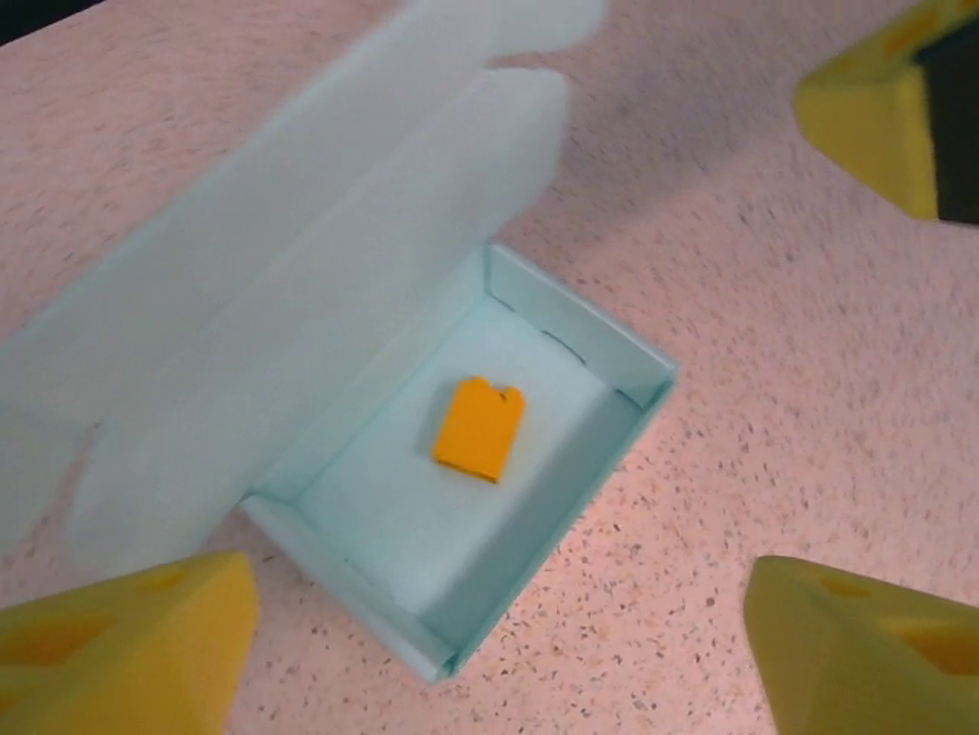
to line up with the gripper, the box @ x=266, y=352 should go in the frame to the right.
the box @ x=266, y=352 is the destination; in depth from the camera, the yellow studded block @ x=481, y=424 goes closer
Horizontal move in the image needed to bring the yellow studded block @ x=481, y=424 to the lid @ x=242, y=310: left.
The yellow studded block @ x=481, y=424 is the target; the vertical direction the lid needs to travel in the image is down.
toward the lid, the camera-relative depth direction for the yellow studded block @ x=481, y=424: closer
